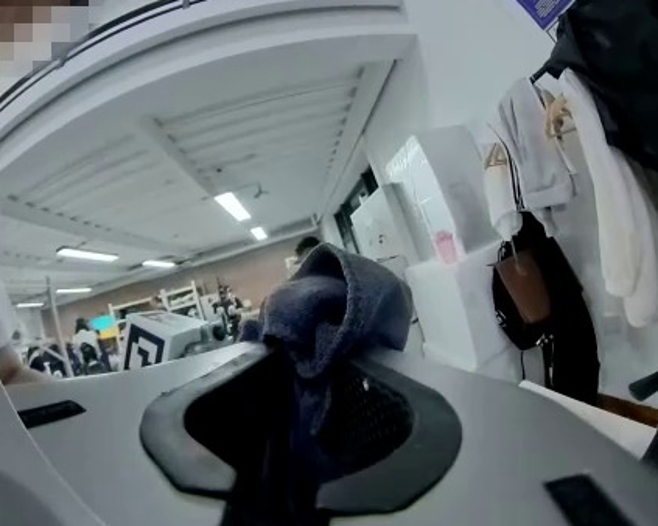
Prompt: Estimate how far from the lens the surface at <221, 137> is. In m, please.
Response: 1.862 m

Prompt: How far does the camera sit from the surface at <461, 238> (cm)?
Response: 104.9 cm

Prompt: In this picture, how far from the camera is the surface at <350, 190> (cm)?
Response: 395.9 cm

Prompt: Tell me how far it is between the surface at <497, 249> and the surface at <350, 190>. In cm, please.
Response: 321.3 cm

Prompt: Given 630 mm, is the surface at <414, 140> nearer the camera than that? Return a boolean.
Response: false

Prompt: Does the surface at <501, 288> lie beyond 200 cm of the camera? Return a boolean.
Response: false

